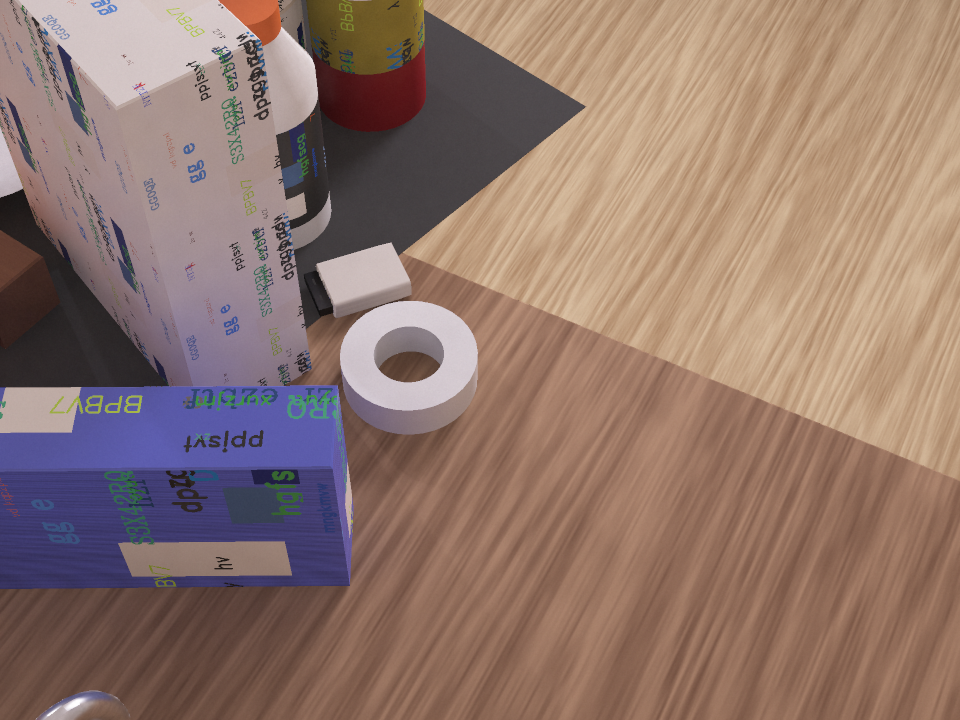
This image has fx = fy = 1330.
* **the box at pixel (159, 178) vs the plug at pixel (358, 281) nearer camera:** box
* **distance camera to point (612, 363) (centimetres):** 62.3
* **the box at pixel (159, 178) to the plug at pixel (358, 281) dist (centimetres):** 17.4
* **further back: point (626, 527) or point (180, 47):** point (626, 527)
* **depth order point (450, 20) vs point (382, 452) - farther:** point (450, 20)
